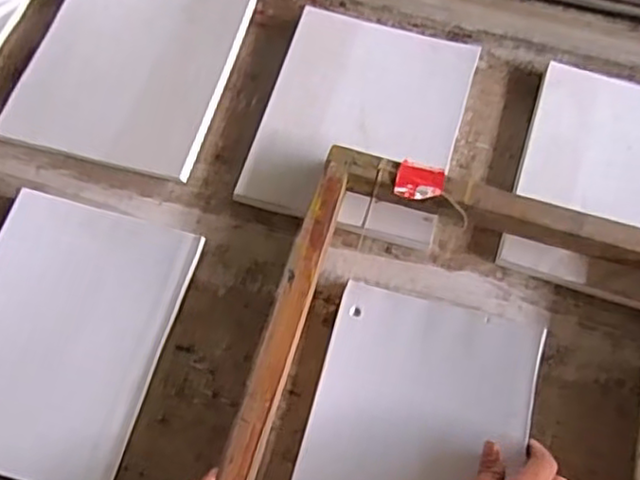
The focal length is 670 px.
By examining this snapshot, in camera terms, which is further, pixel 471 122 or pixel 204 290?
pixel 471 122

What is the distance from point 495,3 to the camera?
0.826 meters

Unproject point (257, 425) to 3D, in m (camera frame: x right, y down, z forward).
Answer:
(-0.054, 0.163, 0.593)

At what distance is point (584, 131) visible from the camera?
74.2cm

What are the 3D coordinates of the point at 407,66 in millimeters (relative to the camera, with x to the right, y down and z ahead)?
(102, -202, 773)

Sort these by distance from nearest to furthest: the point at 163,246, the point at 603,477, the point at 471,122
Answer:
1. the point at 603,477
2. the point at 163,246
3. the point at 471,122

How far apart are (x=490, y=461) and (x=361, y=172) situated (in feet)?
0.989

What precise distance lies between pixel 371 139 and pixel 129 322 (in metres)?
0.322

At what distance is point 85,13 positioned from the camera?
2.640 feet

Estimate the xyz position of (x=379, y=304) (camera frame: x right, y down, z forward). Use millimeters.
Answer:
(59, 64, 669)

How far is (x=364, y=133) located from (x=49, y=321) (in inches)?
15.00

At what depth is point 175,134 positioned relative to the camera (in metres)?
0.745

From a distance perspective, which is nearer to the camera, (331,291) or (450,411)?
(450,411)

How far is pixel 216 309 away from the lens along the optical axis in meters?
0.681

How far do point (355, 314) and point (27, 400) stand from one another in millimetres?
319

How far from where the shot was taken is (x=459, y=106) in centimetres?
75.9

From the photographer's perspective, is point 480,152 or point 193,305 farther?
point 480,152

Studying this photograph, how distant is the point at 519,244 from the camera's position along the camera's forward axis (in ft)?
2.308

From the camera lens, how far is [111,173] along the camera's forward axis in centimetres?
73.9

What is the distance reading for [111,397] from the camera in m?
0.637

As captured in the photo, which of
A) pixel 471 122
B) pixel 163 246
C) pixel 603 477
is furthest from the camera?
pixel 471 122

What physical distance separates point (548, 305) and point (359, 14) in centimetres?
41.8

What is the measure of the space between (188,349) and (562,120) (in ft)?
1.556
